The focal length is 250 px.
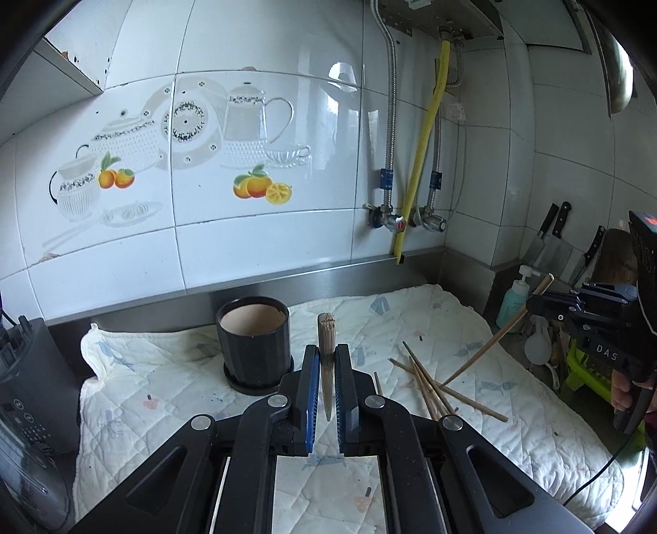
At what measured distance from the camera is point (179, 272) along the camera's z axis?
0.365m

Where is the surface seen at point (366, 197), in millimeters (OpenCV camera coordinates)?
(75, -177, 485)

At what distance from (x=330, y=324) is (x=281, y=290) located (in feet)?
1.146

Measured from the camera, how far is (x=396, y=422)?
67mm

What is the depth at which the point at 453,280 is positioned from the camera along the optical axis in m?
0.646

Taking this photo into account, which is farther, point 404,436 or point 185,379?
point 185,379

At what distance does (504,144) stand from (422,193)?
260 mm

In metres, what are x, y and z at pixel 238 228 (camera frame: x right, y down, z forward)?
(-0.149, -0.094, 0.390)

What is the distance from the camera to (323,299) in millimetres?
497

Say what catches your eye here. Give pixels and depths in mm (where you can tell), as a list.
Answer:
- dark appliance (28, 394)
- black cup (254, 341): 300 mm
- wooden chopstick (326, 333): 111 mm
- white quilted cloth (513, 431): 255 mm

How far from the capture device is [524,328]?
505 mm

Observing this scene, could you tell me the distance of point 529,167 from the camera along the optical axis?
50.0 cm

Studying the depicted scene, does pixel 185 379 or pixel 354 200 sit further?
pixel 354 200

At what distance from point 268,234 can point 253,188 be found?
8.6 cm

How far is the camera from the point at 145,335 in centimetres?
33.7

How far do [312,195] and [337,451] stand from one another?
402 millimetres

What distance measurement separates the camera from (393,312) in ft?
1.748

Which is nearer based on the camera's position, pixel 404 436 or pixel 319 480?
pixel 404 436
